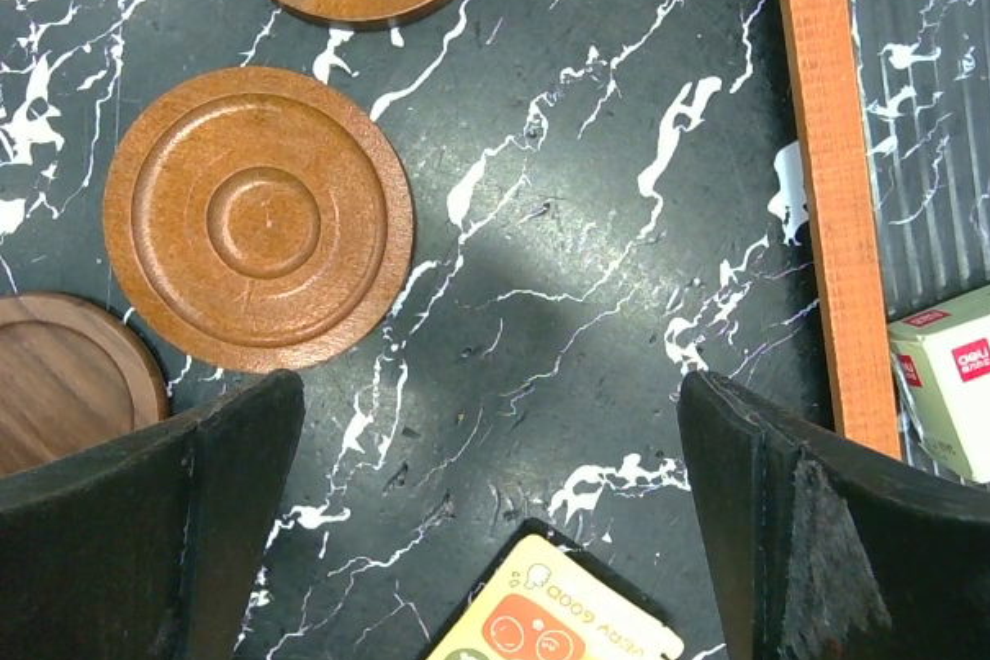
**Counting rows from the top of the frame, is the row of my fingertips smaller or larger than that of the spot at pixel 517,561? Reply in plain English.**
The row number is smaller for the fingertips.

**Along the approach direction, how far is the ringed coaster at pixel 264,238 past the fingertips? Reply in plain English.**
The approach-axis offset between the TCP and the ringed coaster at pixel 264,238 is 3.5 inches.

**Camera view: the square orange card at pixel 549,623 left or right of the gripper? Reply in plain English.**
Aligning the TCP with the square orange card at pixel 549,623 requires a shift to the right.

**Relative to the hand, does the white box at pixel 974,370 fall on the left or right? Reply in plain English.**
With the gripper as reference, the white box at pixel 974,370 sits to the right.

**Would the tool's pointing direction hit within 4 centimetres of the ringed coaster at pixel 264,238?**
no

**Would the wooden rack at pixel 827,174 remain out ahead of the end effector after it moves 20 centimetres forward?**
no

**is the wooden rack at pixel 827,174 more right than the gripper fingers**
yes

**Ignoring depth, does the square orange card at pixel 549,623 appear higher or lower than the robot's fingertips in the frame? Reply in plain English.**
In the frame, the square orange card at pixel 549,623 appears lower than the robot's fingertips.

